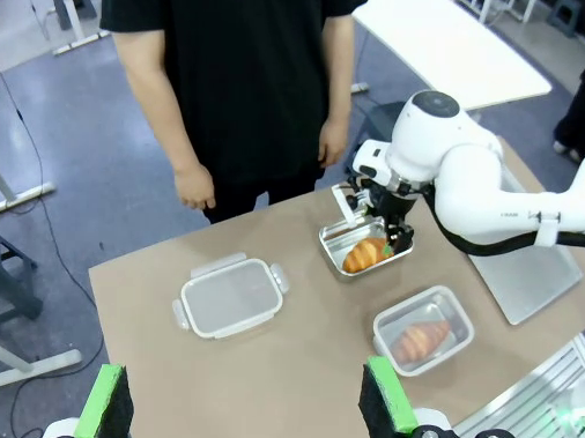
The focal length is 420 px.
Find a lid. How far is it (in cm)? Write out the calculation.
Position in the image: (227, 301)
Endpoints: (186, 313), (277, 279)
Apparent size = sqrt((277 - 186)^2 + (313 - 279)^2) = 97 px
Actual size: about 19.5 cm
Distance from the camera = focal length * actual size / apparent size = 420 * 19.5 / 97 = 84.4 cm
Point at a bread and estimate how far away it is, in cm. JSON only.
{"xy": [374, 250], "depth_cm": 82.4}
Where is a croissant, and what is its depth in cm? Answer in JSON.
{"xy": [420, 341], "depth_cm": 77.3}
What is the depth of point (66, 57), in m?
2.846
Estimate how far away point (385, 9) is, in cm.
144.0
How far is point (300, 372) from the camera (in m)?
0.760
